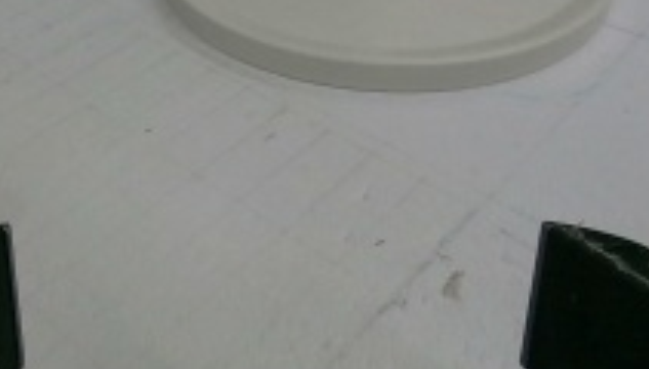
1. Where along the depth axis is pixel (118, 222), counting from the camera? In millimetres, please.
roughly 207 mm
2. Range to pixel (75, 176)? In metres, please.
roughly 0.221 m
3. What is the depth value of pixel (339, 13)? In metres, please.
roughly 0.283 m
